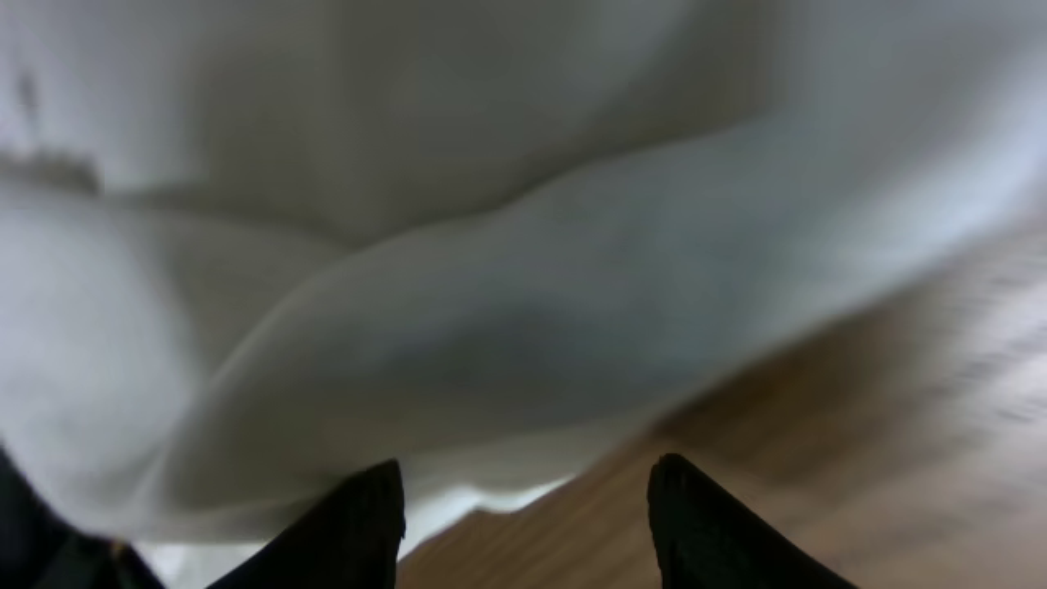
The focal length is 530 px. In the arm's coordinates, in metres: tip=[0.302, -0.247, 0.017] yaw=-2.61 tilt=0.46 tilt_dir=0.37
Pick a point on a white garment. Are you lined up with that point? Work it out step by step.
White garment: at (270, 332)
Going straight down, the gripper lands at: (567, 420)
Offset right in the picture ≈ -0.075 m
Offset up in the picture ≈ 0.008 m
Picture right, in the arm's axes = (cos(yaw), sin(yaw)) = (cos(-2.61), sin(-2.61)) = (-0.862, -0.507)
Picture up, in the arm's axes = (-sin(yaw), cos(yaw)) = (0.507, -0.862)
Move = offset right · picture right + offset up · picture up = -0.075 · (-0.862, -0.507) + 0.008 · (0.507, -0.862) = (0.069, 0.031) m
Goal = tip + move = (0.302, -0.247) + (0.069, 0.031) = (0.371, -0.216) m
Length of the move = √(0.069² + 0.031²) = 0.076 m
Lined up (within 0.02 m)? 0.076 ≥ 0.02, so no
